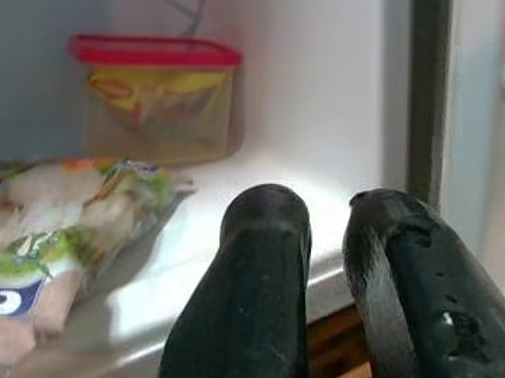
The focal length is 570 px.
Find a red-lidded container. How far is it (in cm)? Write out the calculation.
Position in the image: (159, 101)
Opposite edges: (88, 97), (231, 103)
Span in the image = √((231 - 88)² + (103 - 97)²) = 143 px
Real span ≈ 9.4 cm
Distance = focal length · real span / span in the image = 570 · 9.4 / 143 = 37.5 cm
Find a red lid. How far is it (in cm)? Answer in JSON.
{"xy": [93, 49], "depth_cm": 35.5}
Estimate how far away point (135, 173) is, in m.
0.312
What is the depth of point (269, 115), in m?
0.315
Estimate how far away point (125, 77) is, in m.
0.357
